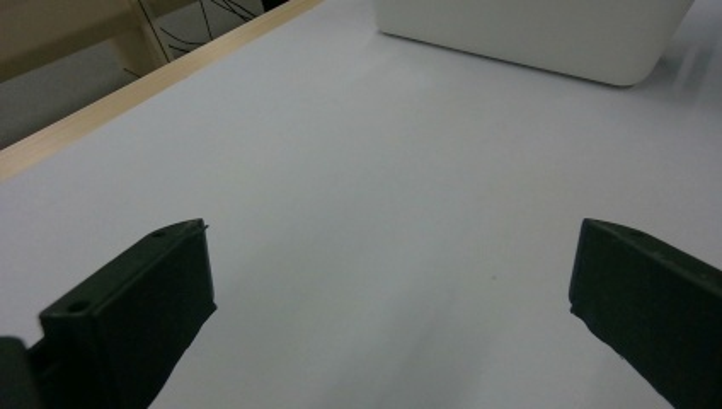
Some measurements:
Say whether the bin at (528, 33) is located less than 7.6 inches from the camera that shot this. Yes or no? No
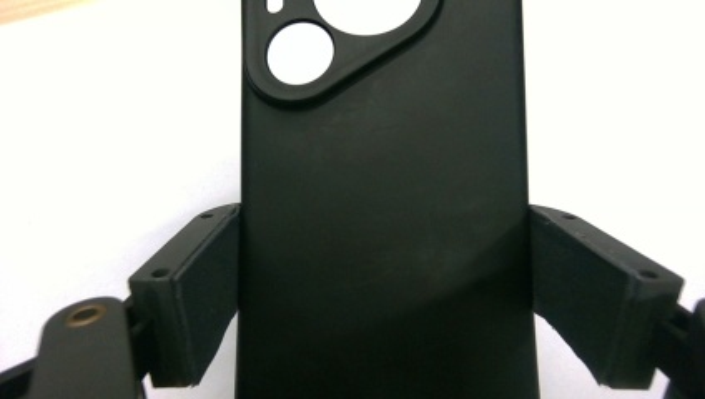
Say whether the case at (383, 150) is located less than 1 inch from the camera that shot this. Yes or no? No
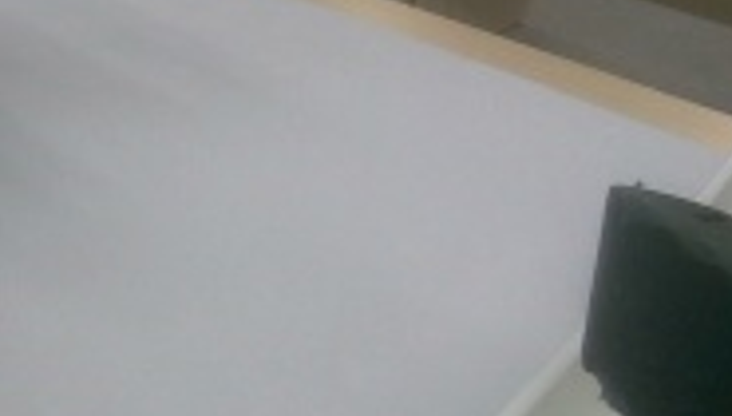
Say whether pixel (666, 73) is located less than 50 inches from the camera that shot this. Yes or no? No
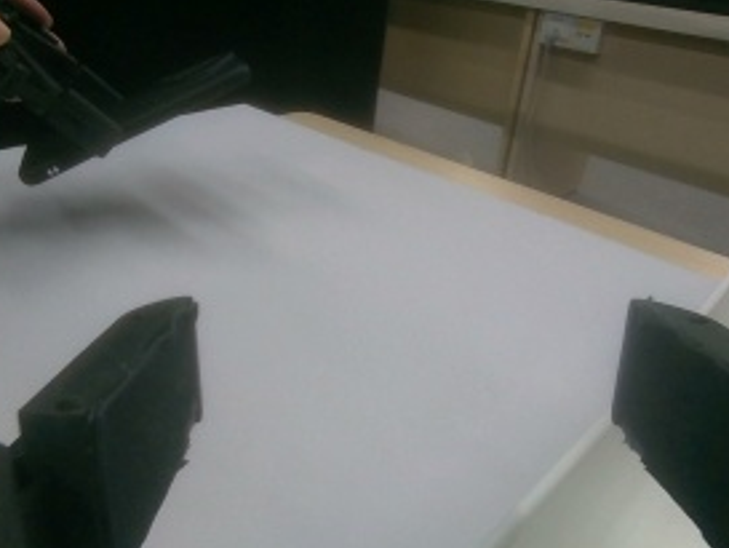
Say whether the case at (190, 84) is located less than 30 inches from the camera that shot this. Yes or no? Yes
